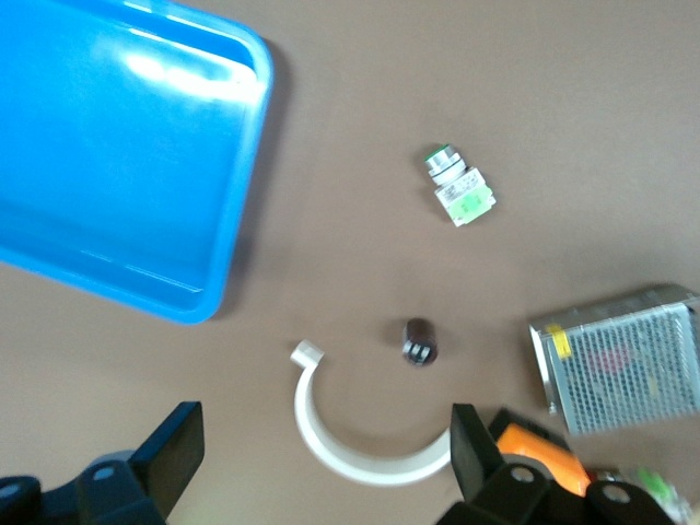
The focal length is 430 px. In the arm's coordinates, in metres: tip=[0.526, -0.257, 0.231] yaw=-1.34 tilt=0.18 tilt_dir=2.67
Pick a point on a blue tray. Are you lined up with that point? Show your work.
Blue tray: pixel (109, 165)
Going straight down, the gripper lands at: (371, 277)
Gap right in the picture ~ -0.244 m
Gap up in the picture ~ 0.107 m
Picture right, in the arm's axes = (cos(yaw), sin(yaw)) = (cos(-1.34), sin(-1.34)) = (0.229, -0.973)
Picture up, in the arm's axes = (-sin(yaw), cos(yaw)) = (0.973, 0.229)
Move = gap right * picture right + gap up * picture up = -0.244 * (0.229, -0.973) + 0.107 * (0.973, 0.229) = (0.048, 0.262) m
Goal = tip + move = (0.526, -0.257) + (0.048, 0.262) = (0.574, 0.005) m
Length of the move = sqrt(0.048**2 + 0.262**2) = 0.266 m
Lined up (within 0.02 m)? 0.266 >= 0.02, so no
